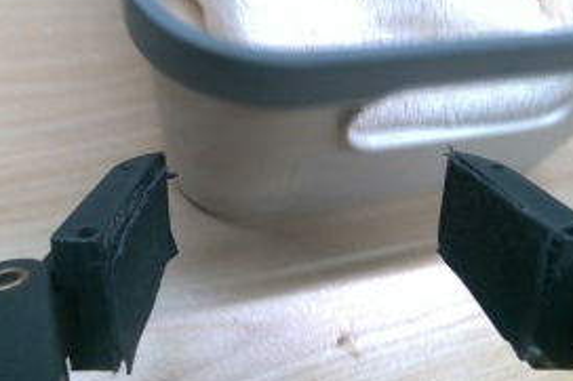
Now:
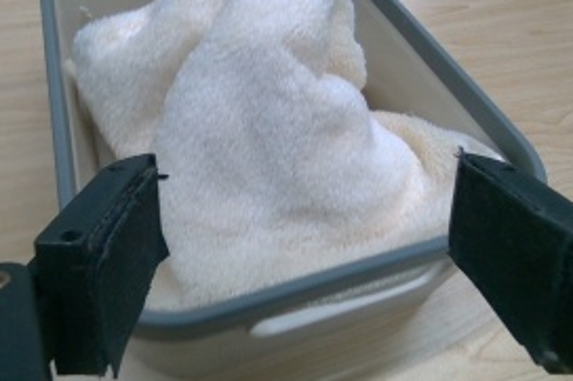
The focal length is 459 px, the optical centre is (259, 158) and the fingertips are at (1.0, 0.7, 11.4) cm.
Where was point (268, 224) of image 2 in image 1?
[363, 31]
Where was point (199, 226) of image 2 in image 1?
[281, 17]
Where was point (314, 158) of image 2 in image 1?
out of view
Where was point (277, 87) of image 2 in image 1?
out of view
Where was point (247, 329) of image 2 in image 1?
[342, 122]
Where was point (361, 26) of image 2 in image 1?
out of view
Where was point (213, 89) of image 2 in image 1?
out of view
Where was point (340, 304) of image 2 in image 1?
[451, 130]
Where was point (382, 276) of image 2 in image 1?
[517, 76]
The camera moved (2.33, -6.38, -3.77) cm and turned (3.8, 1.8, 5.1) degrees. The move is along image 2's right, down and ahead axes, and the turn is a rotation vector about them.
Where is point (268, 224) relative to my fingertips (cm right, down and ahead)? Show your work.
Match in image 1: (363, 31)
Lens distortion: small
With the camera's turn undone = (363, 31) rotated by (-3.8, -1.8, -5.1) degrees = (336, 56)
Shift in y = 56 - 224 = -168 px
Pixels from centre = 56 - 158 = -102 px
Depth = (focal length * move down - pixels from centre * move ahead) / shift = (459 * (-6.38) - (-102) * (-3.77)) / (-168) = (-2928.42 - 384.54) / (-168) = -3312.96 / (-168) = 19.7 cm
Right of the camera = (x - centre x) * depth / focal length = (268 - 259) * 19.7 / 459 = 0.4 cm
Down from the camera = (y - centre y) * depth / focal length = (224 - 158) * 19.7 / 459 = 2.8 cm
Offset = (right, down, depth) - fingertips = (0.4, 2.8, 19.7) - (1.0, 0.7, 11.4) = (-0.6, 2.1, 8.3) cm
If I closed now, would that point be between the fingertips? no
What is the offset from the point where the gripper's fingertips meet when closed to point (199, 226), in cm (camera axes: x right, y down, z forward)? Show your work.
Match in image 1: (281, 17)
Lens distortion: small
With the camera's turn undone = (281, 17) rotated by (-3.8, -1.8, -5.1) degrees = (255, 49)
Shift in y = 49 - 226 = -177 px
Pixels from centre = 49 - 158 = -109 px
Depth = (focal length * move down - pixels from centre * move ahead) / shift = (459 * (-6.38) - (-109) * (-3.77)) / (-177) = (-2928.42 - 410.93) / (-177) = -3339.35 / (-177) = 18.9 cm
Right of the camera = (x - centre x) * depth / focal length = (199 - 259) * 18.9 / 459 = -2.5 cm
Down from the camera = (y - centre y) * depth / focal length = (226 - 158) * 18.9 / 459 = 2.8 cm
Offset = (right, down, depth) - fingertips = (-2.5, 2.8, 18.9) - (1.0, 0.7, 11.4) = (-3.5, 2.1, 7.5) cm
If I closed now, would that point be between the fingertips? no
